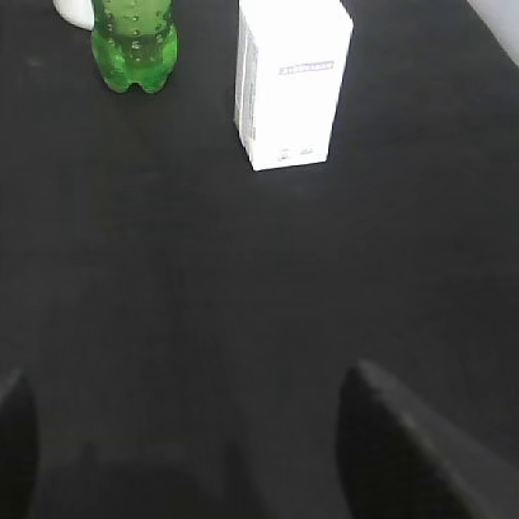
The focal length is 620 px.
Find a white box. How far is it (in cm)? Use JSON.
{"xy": [290, 79], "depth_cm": 32.4}
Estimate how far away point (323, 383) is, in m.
0.287
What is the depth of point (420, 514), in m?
0.082
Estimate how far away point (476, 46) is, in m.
0.439
